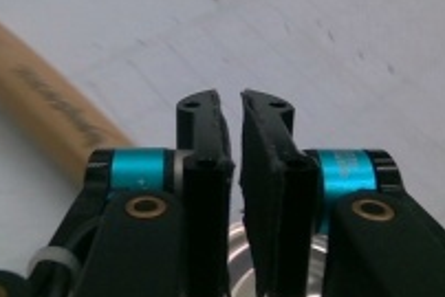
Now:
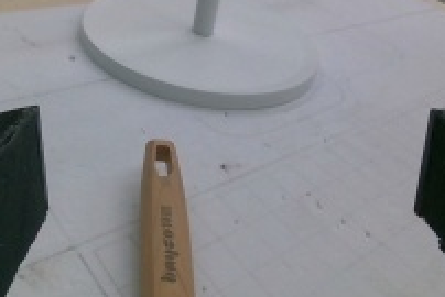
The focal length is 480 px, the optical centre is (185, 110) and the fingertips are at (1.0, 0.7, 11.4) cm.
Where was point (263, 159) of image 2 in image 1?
out of view
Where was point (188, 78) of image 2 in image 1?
out of view
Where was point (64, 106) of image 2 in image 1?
out of view
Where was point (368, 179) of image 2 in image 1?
[394, 4]
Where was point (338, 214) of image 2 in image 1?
[354, 47]
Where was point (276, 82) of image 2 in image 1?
out of view
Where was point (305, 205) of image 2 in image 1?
[313, 38]
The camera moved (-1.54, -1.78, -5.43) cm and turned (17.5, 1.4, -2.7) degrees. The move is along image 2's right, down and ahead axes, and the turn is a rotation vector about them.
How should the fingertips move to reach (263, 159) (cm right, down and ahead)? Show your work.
In image 1: out of view, so can't triangulate
Estimated depth ≈ 30.8 cm
Right of the camera = (x - centre x) * depth / focal length = (263 - 185) * 30.8 / 480 = 5.0 cm
Down from the camera = (y - centre y) * depth / focal length = (159 - 110) * 30.8 / 480 = 3.1 cm
Offset = (right, down, depth) - fingertips = (5.0, 3.1, 30.8) - (1.0, 0.7, 11.4) = (4.0, 2.4, 19.4) cm
If I closed now, would that point be between the fingertips? no
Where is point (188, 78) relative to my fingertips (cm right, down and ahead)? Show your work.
In image 1: out of view, so can't triangulate
Estimated depth ≈ 35.6 cm
Right of the camera = (x - centre x) * depth / focal length = (188 - 185) * 35.6 / 480 = 0.2 cm
Down from the camera = (y - centre y) * depth / focal length = (78 - 110) * 35.6 / 480 = -2.4 cm
Offset = (right, down, depth) - fingertips = (0.2, -2.4, 35.6) - (1.0, 0.7, 11.4) = (-0.8, -3.1, 24.2) cm
If I closed now, would that point be between the fingertips? no
